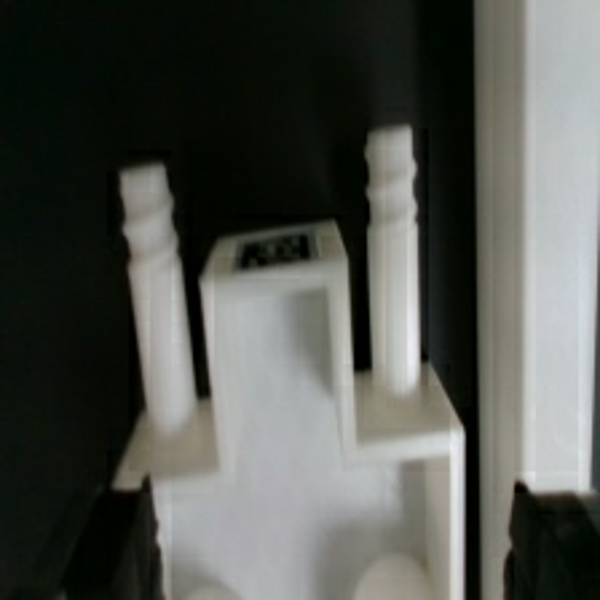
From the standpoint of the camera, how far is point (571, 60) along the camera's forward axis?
0.10 metres

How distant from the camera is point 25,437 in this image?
5.79 inches

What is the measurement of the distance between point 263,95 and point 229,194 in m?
0.02

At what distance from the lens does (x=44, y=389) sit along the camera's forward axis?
0.474 feet

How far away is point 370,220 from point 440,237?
0.03 m

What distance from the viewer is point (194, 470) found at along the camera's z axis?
0.13 meters

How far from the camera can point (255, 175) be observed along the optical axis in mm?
136

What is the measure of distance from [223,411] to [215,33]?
64mm

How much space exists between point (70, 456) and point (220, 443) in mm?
62

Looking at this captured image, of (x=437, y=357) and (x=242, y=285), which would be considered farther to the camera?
(x=437, y=357)

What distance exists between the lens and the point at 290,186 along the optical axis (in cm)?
13.7

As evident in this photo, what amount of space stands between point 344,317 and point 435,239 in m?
0.04

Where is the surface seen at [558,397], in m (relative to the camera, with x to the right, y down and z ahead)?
(0.072, 0.016, 0.121)

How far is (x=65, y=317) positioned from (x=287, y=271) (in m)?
0.08

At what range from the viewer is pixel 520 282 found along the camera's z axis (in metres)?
0.12

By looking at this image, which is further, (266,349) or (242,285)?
(266,349)

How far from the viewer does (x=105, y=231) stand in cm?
13.7

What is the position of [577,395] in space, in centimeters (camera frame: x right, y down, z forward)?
(7.8, 1.6, 12.1)

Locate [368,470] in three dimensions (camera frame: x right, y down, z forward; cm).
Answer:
(2.3, 3.5, 15.0)

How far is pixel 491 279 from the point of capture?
0.13 metres
